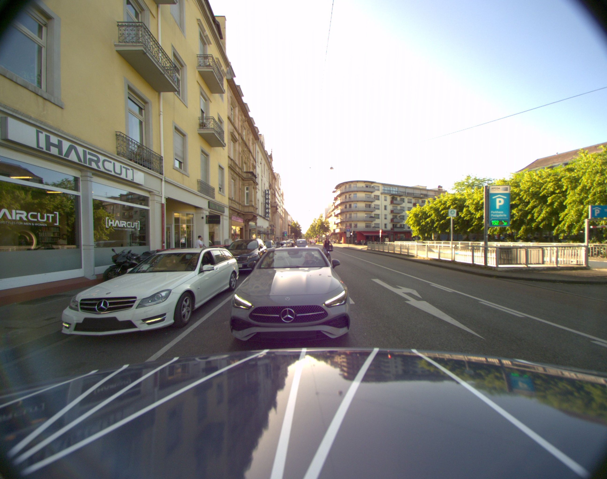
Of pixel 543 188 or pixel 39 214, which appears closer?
pixel 39 214

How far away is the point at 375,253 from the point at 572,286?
15.7 metres

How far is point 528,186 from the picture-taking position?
18781 mm

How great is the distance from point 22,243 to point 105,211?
327 centimetres

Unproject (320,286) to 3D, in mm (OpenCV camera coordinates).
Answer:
(271, 746, 3537)

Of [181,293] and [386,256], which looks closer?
[181,293]

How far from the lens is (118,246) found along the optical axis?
36.7 feet

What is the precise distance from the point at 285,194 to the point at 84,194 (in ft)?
245

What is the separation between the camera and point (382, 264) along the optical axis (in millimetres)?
13714

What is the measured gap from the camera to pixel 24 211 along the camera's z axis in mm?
9134

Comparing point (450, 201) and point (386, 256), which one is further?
point (450, 201)

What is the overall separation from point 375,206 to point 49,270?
62905 mm

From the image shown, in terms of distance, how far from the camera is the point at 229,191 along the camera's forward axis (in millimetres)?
19363

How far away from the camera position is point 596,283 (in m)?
7.30

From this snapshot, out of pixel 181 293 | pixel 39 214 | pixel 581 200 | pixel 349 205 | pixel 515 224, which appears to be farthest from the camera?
pixel 349 205

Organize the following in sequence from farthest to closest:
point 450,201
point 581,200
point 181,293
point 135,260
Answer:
point 450,201 → point 581,200 → point 135,260 → point 181,293

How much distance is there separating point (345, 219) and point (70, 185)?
5835 cm

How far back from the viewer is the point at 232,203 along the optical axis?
790 inches

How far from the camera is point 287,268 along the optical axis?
6.15m

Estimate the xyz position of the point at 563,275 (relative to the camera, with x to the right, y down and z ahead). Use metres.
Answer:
(10.66, 1.37, 8.79)

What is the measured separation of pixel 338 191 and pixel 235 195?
47.3 m

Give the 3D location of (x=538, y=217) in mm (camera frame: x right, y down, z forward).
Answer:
(19498, -2035, 17803)

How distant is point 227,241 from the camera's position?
18.1 meters
